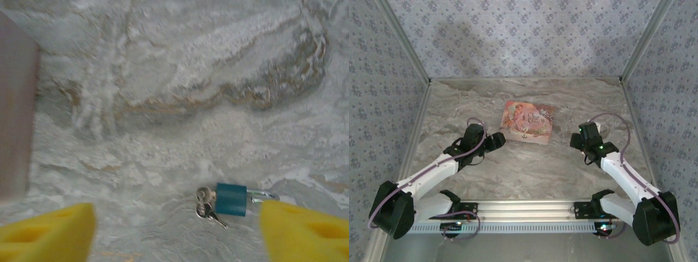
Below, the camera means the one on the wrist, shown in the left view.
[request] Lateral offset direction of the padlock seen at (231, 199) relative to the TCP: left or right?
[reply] Right
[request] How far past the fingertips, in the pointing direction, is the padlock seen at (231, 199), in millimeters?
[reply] About 62 millimeters
